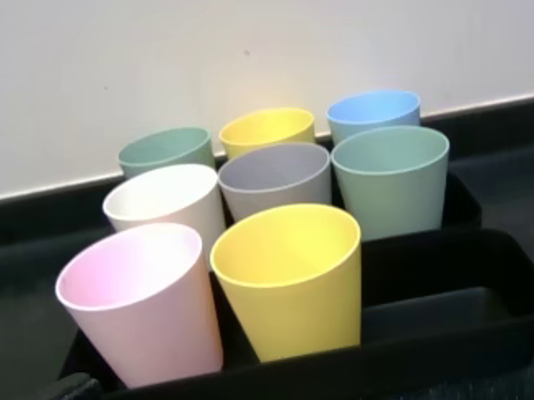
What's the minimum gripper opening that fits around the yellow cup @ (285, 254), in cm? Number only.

6.4

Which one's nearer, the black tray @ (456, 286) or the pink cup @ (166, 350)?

pink cup

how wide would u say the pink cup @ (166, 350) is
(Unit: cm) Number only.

6.5

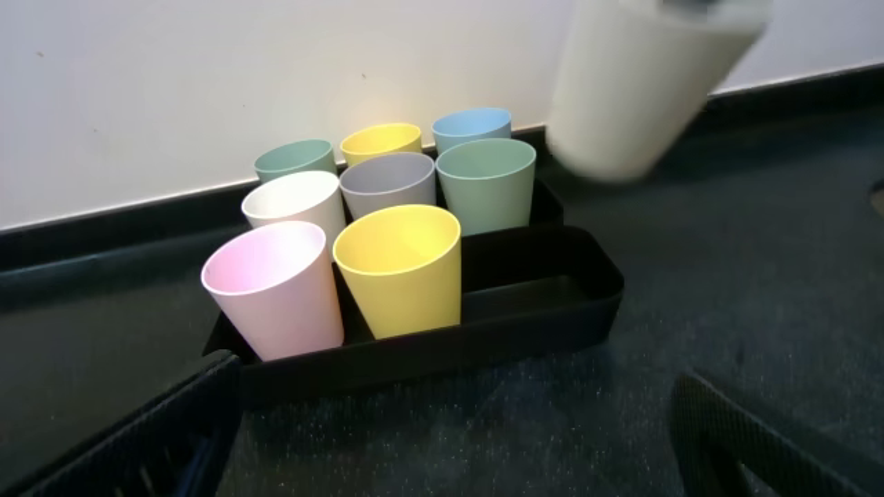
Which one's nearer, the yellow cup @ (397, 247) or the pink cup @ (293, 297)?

pink cup

